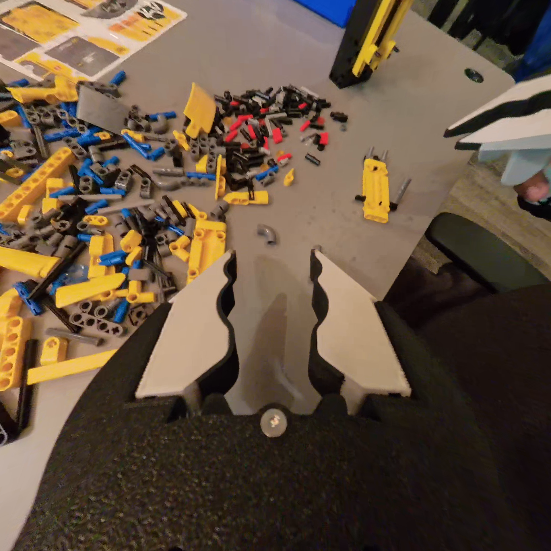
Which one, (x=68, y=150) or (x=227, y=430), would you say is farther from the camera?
(x=68, y=150)

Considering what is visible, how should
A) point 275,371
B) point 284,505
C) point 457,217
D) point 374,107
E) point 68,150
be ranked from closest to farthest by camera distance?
point 284,505 < point 275,371 < point 68,150 < point 374,107 < point 457,217

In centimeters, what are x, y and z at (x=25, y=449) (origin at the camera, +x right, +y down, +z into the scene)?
(-13.2, 9.2, 12.2)

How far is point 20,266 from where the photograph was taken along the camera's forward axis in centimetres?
14.4

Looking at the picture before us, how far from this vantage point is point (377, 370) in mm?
67

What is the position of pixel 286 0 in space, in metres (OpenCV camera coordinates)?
(0.016, -0.406, 0.342)

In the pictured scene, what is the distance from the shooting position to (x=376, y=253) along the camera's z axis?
21.0 cm

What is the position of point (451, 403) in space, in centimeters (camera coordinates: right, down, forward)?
(4.5, 3.3, 6.0)

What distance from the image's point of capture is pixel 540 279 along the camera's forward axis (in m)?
0.358

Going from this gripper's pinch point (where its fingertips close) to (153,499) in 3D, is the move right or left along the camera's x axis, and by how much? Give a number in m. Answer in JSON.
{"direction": "left", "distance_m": 0.022}

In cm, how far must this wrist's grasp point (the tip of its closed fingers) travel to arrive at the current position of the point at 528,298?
22.1

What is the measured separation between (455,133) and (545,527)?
0.819ft

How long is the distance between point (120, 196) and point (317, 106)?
22.5 cm

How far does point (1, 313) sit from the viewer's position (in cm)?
13.4

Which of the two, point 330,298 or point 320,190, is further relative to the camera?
point 320,190

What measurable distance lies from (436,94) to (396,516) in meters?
0.462

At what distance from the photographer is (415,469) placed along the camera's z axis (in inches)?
1.78

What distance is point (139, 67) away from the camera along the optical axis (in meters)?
0.238

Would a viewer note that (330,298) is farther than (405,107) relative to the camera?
No

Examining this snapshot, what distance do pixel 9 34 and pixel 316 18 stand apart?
1.208ft

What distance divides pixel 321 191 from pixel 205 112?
12.8 centimetres

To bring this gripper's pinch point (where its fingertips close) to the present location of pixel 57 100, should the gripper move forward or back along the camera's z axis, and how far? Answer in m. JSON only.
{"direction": "forward", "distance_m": 0.046}

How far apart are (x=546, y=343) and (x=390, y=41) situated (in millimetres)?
329

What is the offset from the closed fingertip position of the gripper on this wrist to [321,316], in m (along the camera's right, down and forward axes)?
(0.021, 0.033, -0.045)

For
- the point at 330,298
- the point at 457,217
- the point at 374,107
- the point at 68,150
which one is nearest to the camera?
the point at 330,298

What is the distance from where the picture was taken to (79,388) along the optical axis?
5.33 inches

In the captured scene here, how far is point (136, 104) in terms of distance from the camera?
219 millimetres
